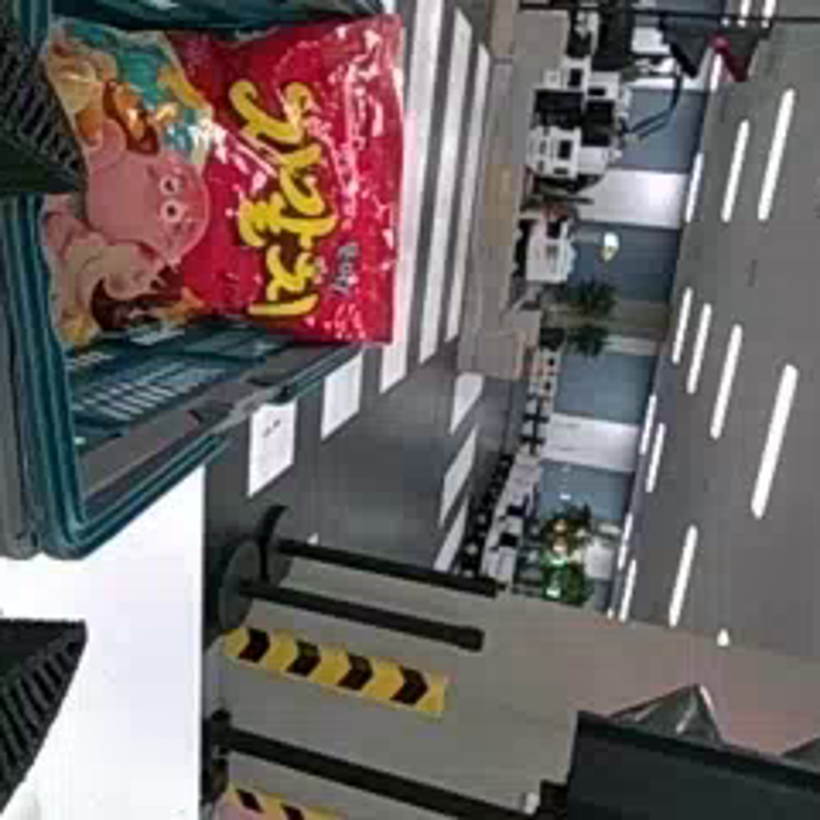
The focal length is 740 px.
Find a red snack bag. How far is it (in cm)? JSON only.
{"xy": [234, 216], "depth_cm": 36.2}
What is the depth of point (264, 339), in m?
0.45
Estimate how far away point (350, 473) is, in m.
3.90
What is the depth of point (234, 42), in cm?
38.7
